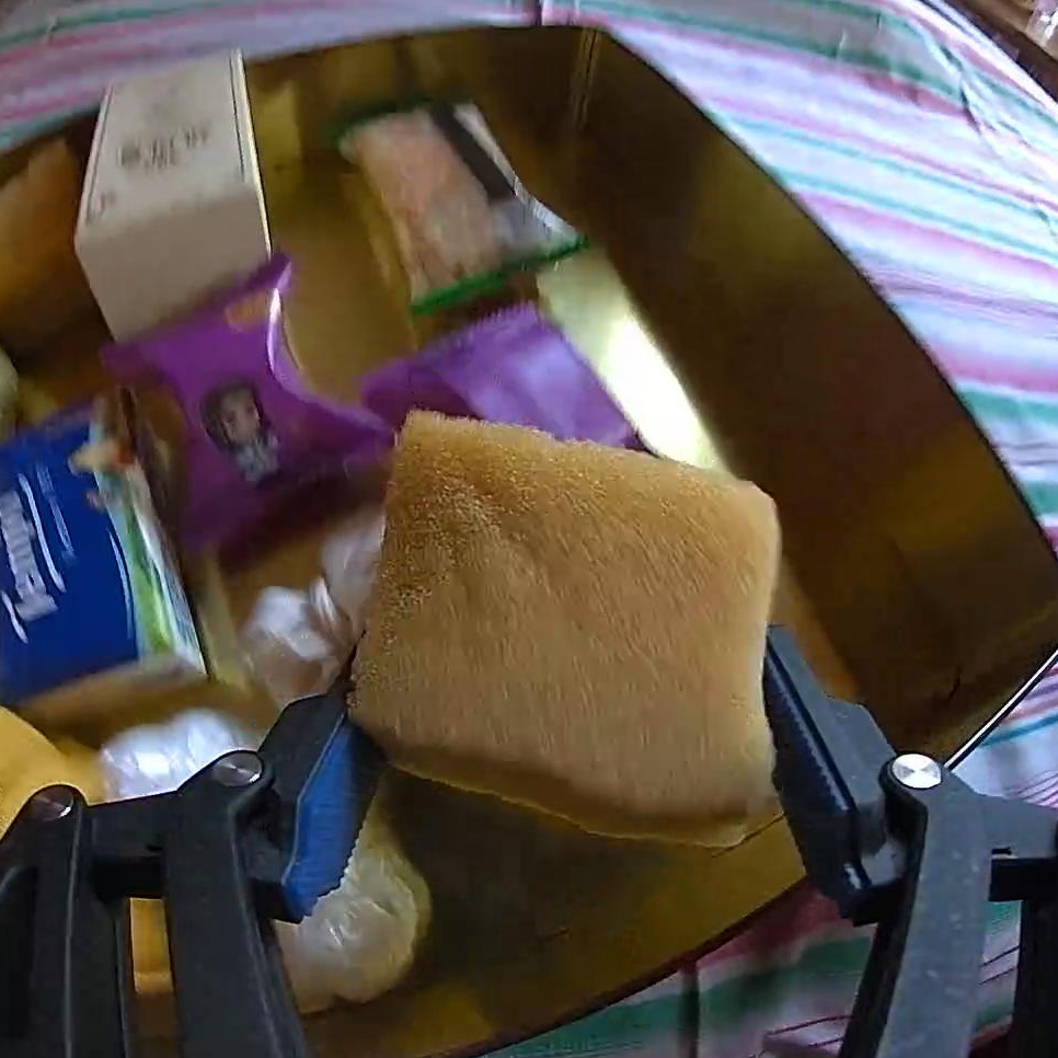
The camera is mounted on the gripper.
Pushing the blue tissue pack to the gold box located at 809,263 moves it, in depth from the camera, farther
If the robot picked up the yellow sponge, it would carry it to the gold box located at 809,263 by moving it to the right in the frame.
The blue tissue pack is the target; the vertical direction the gold box located at 809,263 needs to travel in the image is down.
the gold box located at 809,263 is the destination; in depth from the camera, the yellow sponge goes farther
